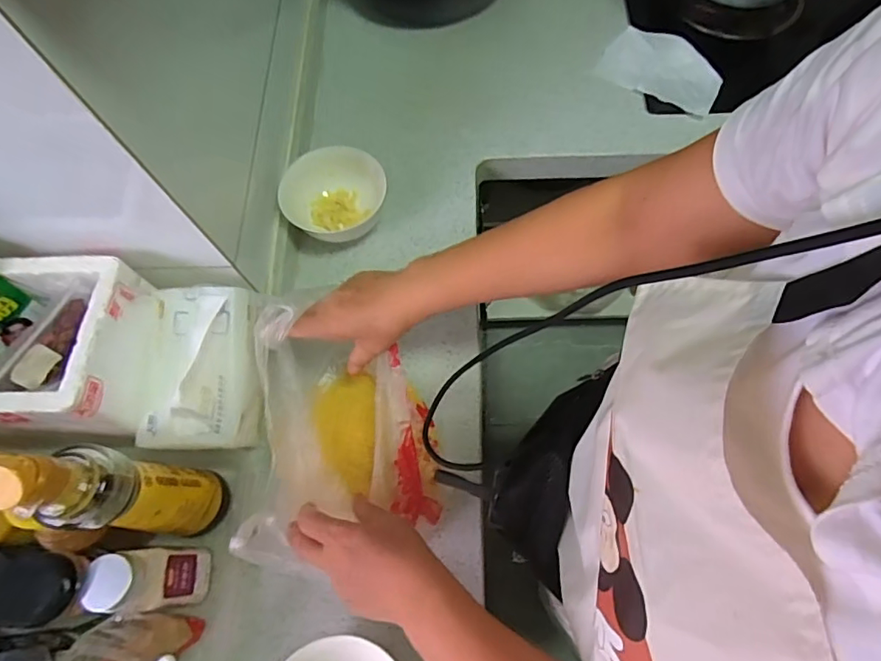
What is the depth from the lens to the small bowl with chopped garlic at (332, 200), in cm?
66.6
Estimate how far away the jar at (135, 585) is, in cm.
47.8
